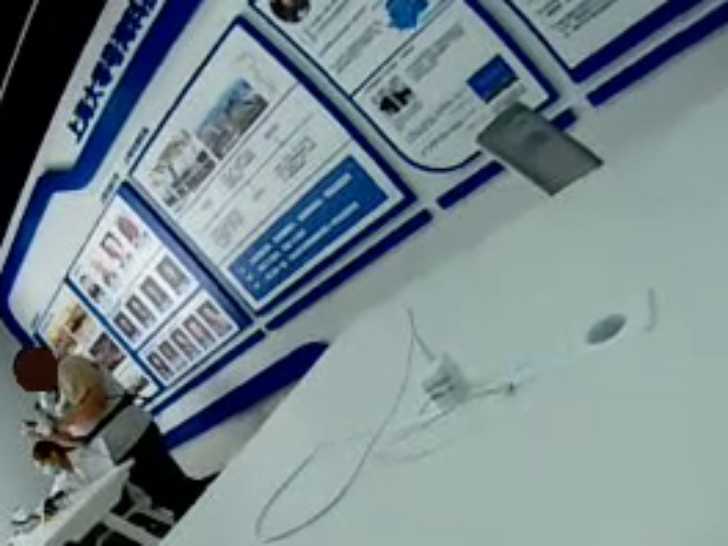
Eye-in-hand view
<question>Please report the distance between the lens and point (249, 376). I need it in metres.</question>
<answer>3.39 m or so.</answer>
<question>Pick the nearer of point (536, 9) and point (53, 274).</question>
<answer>Looks like point (536, 9).</answer>
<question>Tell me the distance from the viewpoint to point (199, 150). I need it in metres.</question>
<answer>The camera is 2.74 m from point (199, 150).</answer>
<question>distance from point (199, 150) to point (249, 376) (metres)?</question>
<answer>1.40 m or so.</answer>
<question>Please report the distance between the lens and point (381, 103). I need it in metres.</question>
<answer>About 2.29 m.</answer>
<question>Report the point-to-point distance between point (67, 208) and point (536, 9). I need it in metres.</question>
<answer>It's about 2.90 m.</answer>
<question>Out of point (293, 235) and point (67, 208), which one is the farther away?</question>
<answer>Looks like point (67, 208).</answer>
